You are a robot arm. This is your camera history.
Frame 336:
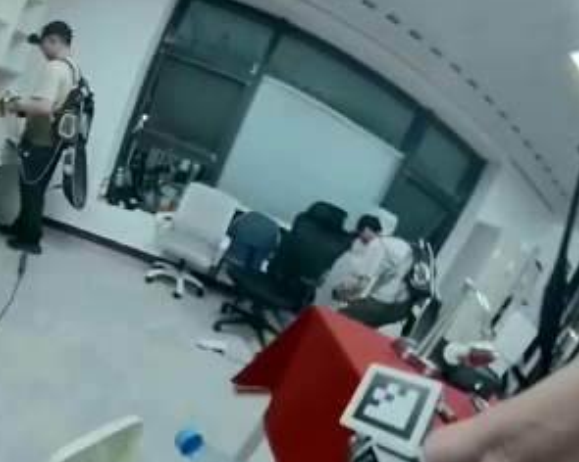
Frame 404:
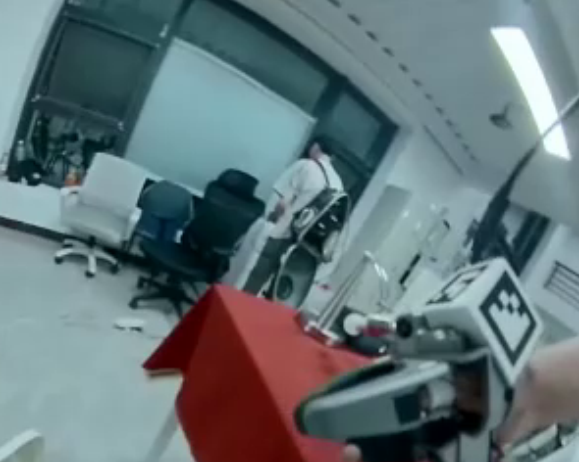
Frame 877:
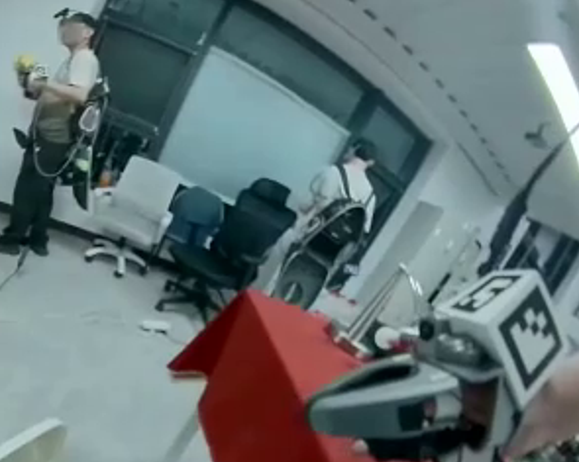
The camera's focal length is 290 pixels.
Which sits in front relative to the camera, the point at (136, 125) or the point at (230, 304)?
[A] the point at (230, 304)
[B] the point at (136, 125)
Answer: [A] the point at (230, 304)
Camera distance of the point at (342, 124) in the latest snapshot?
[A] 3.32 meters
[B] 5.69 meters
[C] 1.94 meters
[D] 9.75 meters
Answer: [A] 3.32 meters
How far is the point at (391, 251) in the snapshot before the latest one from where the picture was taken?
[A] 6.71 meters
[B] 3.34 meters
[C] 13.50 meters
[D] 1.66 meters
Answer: [B] 3.34 meters
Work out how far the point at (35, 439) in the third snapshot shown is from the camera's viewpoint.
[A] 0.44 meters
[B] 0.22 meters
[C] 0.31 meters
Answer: [B] 0.22 meters
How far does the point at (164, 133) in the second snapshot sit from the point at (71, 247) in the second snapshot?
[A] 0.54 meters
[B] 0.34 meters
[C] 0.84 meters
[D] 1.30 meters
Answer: [D] 1.30 meters
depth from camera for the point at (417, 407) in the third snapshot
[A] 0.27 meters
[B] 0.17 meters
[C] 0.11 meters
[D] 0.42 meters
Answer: [B] 0.17 meters
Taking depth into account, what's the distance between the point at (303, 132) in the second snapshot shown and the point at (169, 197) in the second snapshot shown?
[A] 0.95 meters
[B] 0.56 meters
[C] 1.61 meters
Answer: [C] 1.61 meters
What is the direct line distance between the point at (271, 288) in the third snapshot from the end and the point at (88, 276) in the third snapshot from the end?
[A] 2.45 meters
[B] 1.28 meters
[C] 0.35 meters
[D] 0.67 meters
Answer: [B] 1.28 meters
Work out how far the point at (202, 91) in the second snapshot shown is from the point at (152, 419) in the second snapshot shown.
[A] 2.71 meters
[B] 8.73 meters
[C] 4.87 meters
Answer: [A] 2.71 meters
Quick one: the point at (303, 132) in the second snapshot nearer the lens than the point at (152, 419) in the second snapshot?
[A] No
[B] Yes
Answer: [A] No
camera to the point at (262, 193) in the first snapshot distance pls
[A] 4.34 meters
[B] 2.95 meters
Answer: [B] 2.95 meters
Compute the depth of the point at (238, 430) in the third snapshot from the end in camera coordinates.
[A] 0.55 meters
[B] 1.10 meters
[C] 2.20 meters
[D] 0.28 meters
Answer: [B] 1.10 meters
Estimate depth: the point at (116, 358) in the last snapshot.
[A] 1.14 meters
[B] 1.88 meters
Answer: [A] 1.14 meters
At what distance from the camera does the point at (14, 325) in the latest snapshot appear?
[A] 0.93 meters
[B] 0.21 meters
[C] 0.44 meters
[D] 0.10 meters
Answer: [A] 0.93 meters
